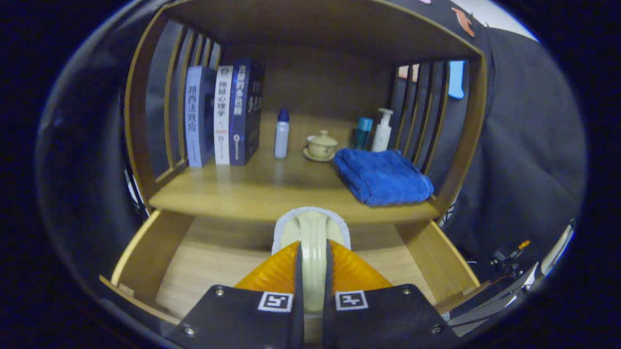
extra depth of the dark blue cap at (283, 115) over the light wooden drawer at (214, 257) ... 153 mm
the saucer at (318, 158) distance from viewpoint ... 474 mm
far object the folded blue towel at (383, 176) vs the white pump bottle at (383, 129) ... the white pump bottle
